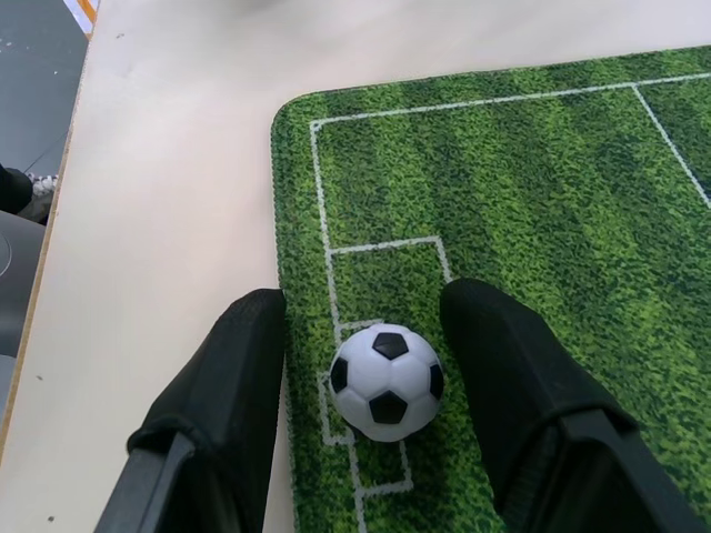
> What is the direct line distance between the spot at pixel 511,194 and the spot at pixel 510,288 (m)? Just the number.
0.030
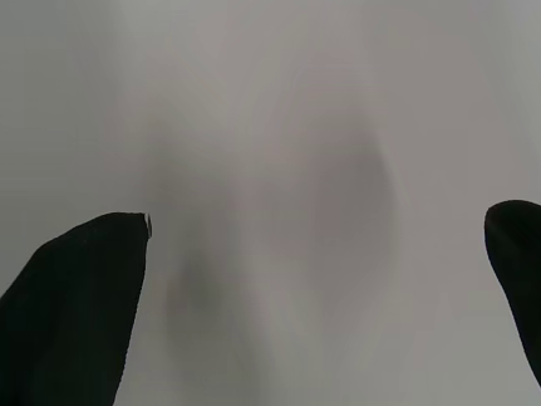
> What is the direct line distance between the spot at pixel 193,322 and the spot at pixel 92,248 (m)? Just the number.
0.045
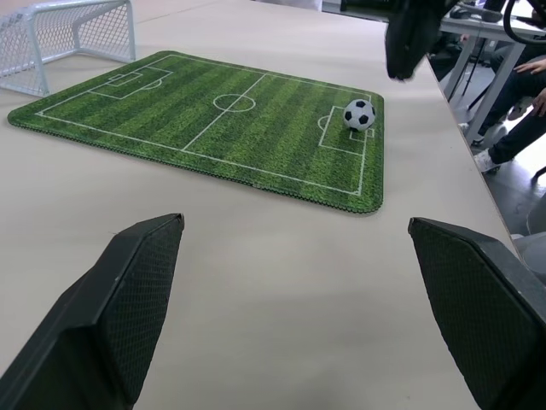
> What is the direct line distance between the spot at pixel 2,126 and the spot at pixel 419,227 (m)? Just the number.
0.235
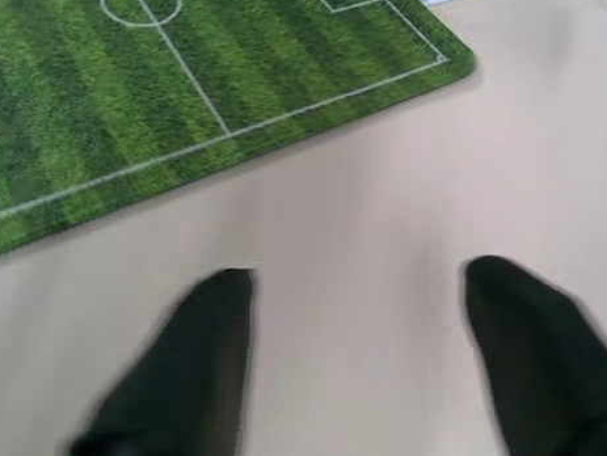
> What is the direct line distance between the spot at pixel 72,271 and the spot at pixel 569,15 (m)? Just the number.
0.271
